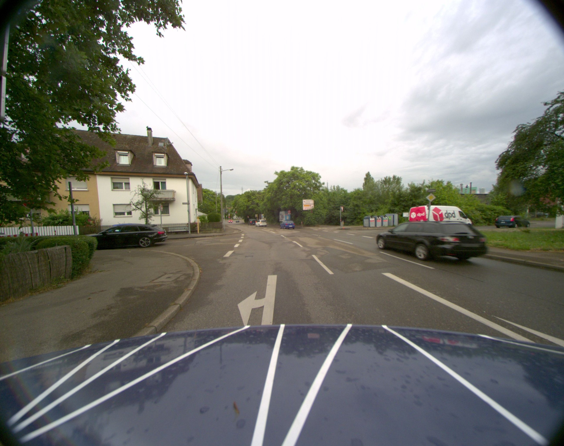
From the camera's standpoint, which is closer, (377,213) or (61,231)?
(61,231)

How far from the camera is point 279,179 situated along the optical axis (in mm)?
34822

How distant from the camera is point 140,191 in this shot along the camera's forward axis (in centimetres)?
1911

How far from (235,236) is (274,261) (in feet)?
44.1

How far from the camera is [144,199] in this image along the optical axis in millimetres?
19514

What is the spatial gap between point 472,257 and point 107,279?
33.4 feet

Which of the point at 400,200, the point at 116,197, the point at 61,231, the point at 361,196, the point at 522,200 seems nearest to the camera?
the point at 522,200

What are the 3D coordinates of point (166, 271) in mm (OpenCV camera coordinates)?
(-3864, 1525, 6540)

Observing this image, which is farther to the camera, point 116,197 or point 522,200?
point 116,197

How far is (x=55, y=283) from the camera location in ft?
14.8

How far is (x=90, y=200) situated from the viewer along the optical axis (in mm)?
20641

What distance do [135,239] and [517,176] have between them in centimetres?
2236

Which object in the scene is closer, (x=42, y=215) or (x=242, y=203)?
(x=42, y=215)

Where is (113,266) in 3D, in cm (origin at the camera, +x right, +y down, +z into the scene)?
(-617, 150, 720)

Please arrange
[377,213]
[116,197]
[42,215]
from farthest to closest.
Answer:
[377,213]
[116,197]
[42,215]

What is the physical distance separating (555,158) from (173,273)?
17144 mm

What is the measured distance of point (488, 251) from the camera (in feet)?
17.6

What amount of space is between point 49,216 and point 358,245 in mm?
13250

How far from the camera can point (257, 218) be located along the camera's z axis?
74.8 metres

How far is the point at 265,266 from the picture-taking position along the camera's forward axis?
23.9ft

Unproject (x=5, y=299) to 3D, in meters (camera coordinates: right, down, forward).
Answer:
(-5.09, 1.37, 3.63)

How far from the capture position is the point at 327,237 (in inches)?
680

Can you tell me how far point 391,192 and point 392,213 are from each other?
6723 millimetres
